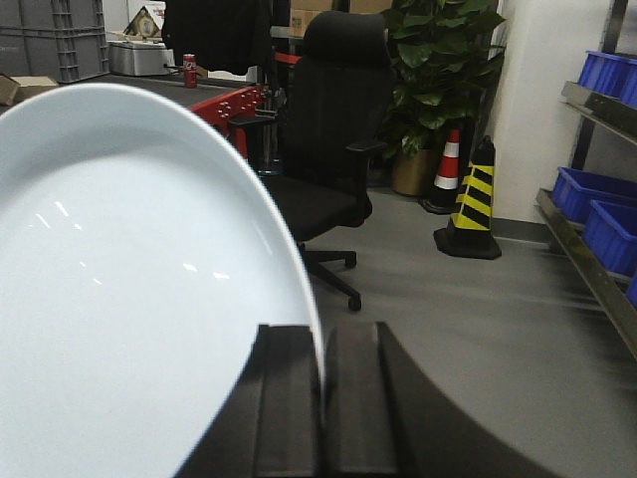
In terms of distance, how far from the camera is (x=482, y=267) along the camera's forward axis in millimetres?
2435

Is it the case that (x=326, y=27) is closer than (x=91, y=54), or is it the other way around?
(x=326, y=27)

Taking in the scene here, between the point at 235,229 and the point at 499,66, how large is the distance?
9.744ft

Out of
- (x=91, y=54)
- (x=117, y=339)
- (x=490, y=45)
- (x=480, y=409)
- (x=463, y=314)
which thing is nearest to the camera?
(x=117, y=339)

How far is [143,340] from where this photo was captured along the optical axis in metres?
0.164

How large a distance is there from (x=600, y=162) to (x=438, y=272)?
0.959 metres

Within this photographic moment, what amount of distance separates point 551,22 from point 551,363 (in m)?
1.553

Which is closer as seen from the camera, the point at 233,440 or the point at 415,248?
the point at 233,440

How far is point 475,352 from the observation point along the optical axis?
1.811 metres

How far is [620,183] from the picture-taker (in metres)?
2.270

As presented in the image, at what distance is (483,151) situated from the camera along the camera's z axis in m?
2.417

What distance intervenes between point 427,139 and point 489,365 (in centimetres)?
163.1

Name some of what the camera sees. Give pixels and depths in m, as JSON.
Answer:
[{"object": "white glossy plate", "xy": [130, 289], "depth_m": 0.169}]

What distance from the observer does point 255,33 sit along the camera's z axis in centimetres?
215.8

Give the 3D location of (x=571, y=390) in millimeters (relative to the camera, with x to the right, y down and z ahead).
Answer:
(818, 553, 1659)

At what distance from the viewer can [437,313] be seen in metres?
2.026

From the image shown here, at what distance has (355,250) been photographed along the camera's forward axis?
251.1 cm

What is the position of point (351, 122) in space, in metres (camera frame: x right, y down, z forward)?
(0.118, -0.385, 1.943)
